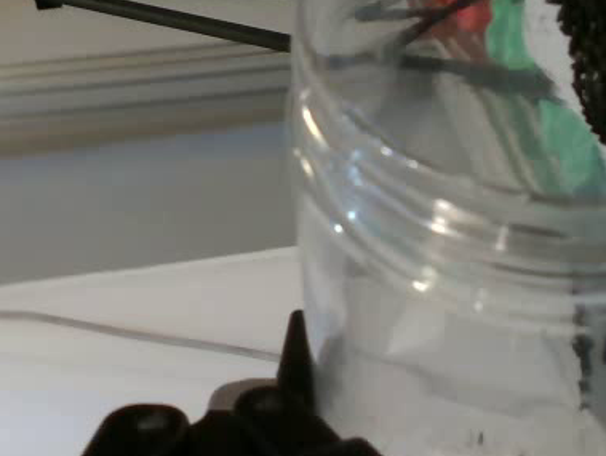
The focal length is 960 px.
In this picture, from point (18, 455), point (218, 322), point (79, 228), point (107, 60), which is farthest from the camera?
point (107, 60)

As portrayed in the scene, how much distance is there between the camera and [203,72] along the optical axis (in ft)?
3.675

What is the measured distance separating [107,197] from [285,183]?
190mm

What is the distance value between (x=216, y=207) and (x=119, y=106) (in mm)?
202

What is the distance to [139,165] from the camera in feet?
3.519

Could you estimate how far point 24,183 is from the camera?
41.16 inches

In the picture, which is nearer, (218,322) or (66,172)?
(218,322)

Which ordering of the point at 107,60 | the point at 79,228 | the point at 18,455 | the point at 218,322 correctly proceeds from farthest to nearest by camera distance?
the point at 107,60
the point at 79,228
the point at 218,322
the point at 18,455

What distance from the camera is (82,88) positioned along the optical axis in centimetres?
109.8

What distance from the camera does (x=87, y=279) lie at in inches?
35.70

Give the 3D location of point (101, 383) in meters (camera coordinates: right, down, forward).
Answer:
(-0.170, 0.131, 0.818)

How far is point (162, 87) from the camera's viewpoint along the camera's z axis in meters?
1.116

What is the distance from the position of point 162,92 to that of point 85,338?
1.226 feet

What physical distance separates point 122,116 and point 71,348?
1.195 feet

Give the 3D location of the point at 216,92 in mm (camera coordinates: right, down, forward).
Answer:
(-102, -160, 1131)

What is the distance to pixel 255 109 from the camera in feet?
3.743

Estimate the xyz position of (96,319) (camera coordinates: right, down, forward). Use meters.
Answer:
(-0.185, 0.082, 0.869)

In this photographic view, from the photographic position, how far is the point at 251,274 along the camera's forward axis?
0.920 metres

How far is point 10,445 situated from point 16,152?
41.7cm

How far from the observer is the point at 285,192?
3.373 feet

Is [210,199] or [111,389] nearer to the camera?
[111,389]

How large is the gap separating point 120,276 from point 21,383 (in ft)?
0.476
